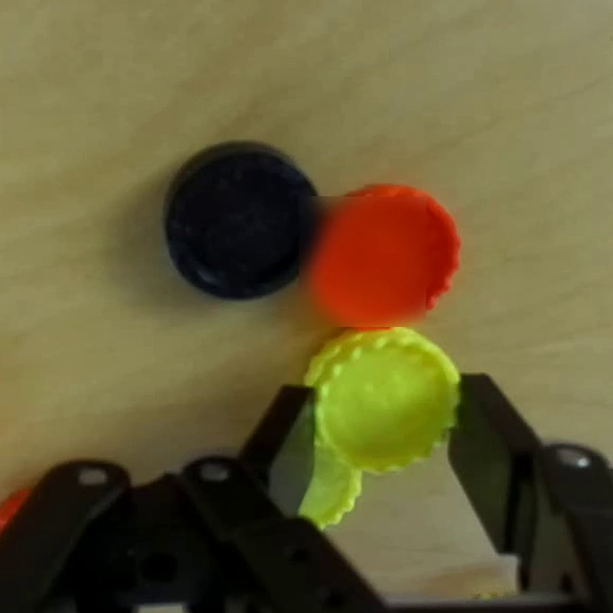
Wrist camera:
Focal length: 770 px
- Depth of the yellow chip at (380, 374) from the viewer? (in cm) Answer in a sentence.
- The camera is separated from the yellow chip at (380, 374) by 17.5 cm.
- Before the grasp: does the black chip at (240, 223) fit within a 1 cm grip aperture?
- No
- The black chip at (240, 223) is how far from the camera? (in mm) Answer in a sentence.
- Relative to the camera, the black chip at (240, 223) sits at a depth of 155 mm.
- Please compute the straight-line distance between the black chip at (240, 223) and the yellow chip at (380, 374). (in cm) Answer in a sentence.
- The segment joining the black chip at (240, 223) and the yellow chip at (380, 374) has a length of 4.9 cm.
